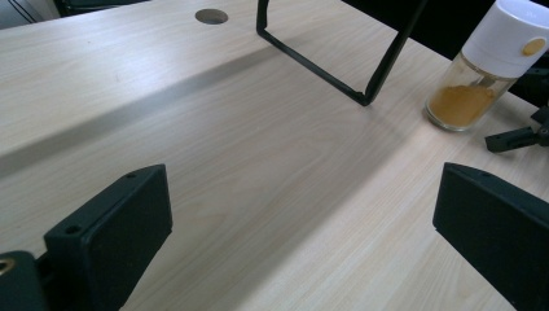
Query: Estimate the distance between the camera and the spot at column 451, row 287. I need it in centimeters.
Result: 21.0
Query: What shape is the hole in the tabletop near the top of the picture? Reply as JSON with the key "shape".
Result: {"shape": "round"}
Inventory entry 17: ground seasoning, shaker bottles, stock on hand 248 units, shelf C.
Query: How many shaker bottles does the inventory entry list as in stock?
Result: 248 units
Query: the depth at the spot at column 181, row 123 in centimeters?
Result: 26.7
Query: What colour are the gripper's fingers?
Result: Black
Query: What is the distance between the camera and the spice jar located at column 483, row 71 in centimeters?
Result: 26.5
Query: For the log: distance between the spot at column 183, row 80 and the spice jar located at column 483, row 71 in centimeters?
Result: 30.1
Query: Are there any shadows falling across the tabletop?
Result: Yes, soft shadow bands
